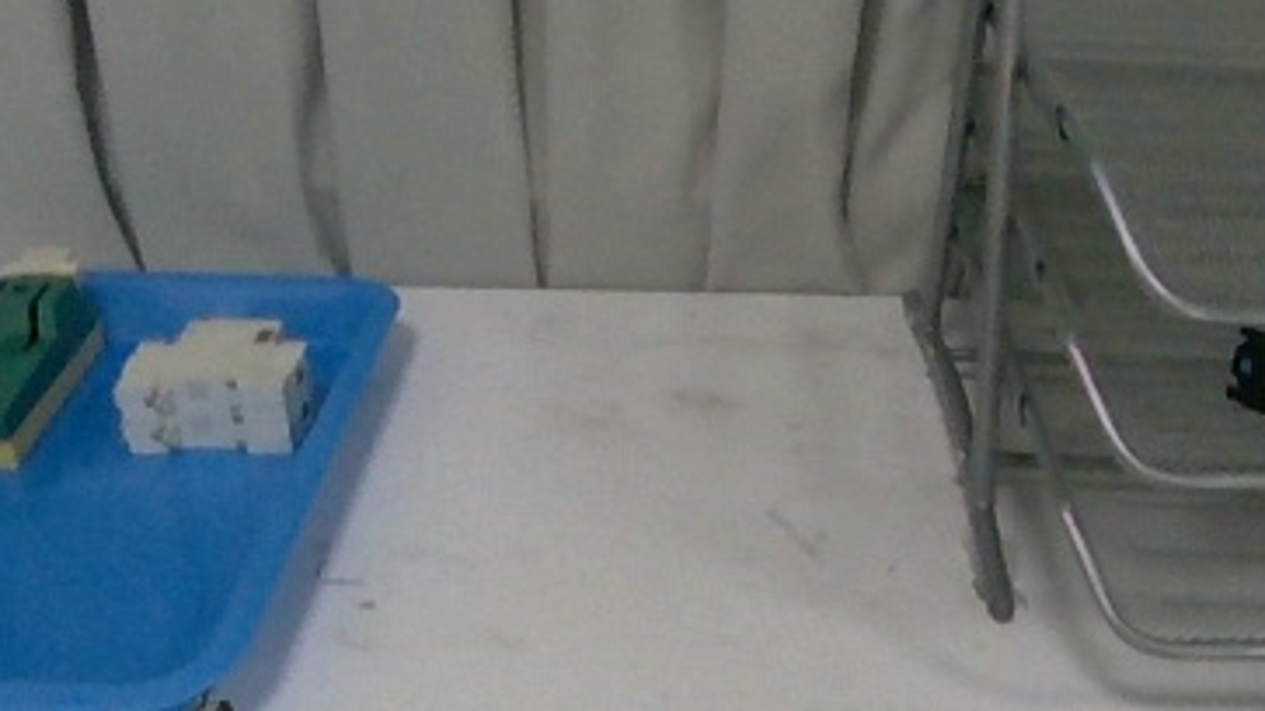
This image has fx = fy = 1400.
**Question:** what depth is the green block near (5,374) at
**Answer:** Around 0.630 meters.

**Question:** How wide do my fingers need to spread to hold the white block near (217,388)?
**Answer:** Approximately 0.086 meters.

**Question:** In the actual world, the white block near (217,388) is how far from the rack near (998,277)?
**Answer:** 0.338 meters

